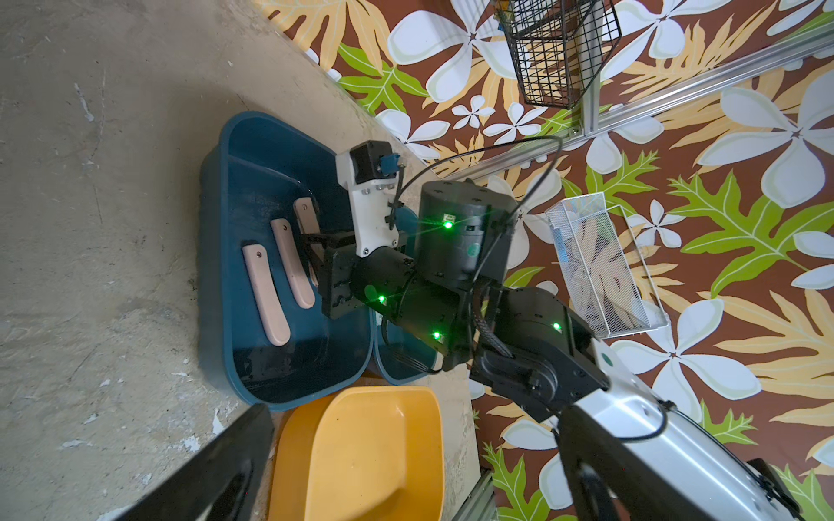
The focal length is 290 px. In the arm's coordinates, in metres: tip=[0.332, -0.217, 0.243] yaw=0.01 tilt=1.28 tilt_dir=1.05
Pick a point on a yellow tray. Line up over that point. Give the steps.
Yellow tray: pixel (360, 447)
Spot straight below the gripper: (122, 426)
Gap right in the picture ≈ 0.245 m
Gap up in the picture ≈ -0.021 m
Picture right, in the arm's axes = (cos(yaw), sin(yaw)) = (cos(0.01), sin(0.01)) = (1.000, 0.010)
Picture up, in the arm's axes = (-sin(yaw), cos(yaw)) = (-0.010, 1.000)
Move = gap right * picture right + gap up * picture up = 0.245 * (1.000, 0.010) + (-0.021) * (-0.010, 1.000) = (0.245, -0.019) m
New position = tip + move = (0.332, -0.217) + (0.245, -0.019) = (0.577, -0.236) m
Distance to move = sqrt(0.245^2 + (-0.019)^2) = 0.246 m
Already lined up (within 0.02 m)? 0.246 >= 0.02, so no
